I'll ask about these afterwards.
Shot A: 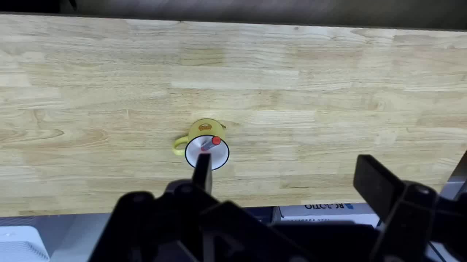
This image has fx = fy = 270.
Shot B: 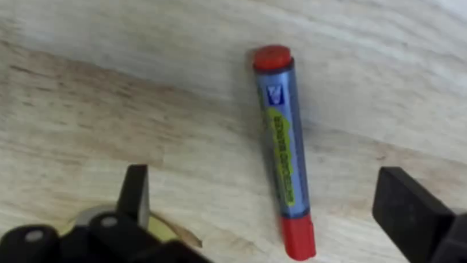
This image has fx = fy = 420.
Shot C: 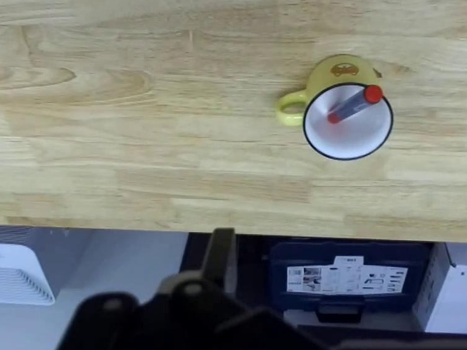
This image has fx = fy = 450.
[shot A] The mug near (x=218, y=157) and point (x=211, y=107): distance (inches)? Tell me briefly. About 5 inches.
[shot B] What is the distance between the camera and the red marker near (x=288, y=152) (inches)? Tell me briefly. Looks like 9 inches.
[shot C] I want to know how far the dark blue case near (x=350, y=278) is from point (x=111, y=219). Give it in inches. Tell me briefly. About 26 inches apart.
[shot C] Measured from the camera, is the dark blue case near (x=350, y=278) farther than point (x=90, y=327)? yes
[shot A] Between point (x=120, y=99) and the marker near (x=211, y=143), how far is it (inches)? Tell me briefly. About 9 inches, straight-line.
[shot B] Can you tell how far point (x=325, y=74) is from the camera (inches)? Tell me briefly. 9 inches from the camera.
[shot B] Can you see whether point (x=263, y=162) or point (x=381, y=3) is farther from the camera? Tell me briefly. Point (x=263, y=162) is the more distant one.
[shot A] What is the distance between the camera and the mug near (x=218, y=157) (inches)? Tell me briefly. It's about 24 inches away.
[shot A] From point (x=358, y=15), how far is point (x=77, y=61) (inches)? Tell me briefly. About 37 inches apart.
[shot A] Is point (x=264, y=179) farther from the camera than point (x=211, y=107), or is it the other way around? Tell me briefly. point (x=264, y=179)
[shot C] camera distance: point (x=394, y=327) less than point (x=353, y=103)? no
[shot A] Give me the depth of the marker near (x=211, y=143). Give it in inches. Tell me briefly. The marker near (x=211, y=143) sits about 22 inches away.
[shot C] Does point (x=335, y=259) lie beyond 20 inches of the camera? yes
